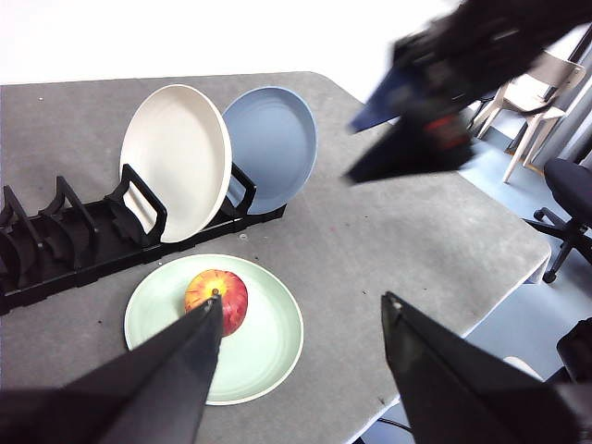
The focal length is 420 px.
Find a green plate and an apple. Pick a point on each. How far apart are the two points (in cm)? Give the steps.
Green plate: pixel (257, 356), depth ~ 48.5 cm
Apple: pixel (210, 282), depth ~ 46.7 cm
Difference across the image ~ 10.1 cm
Depth difference = 48.5 - 46.7 = 1.8 cm
Total distance = sqrt(difference across the image**2 + depth difference**2) = sqrt(10.1**2 + 1.8**2) = 10.3 cm
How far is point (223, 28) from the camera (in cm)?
92.3
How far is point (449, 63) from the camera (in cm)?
28.6
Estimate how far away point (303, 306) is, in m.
0.562
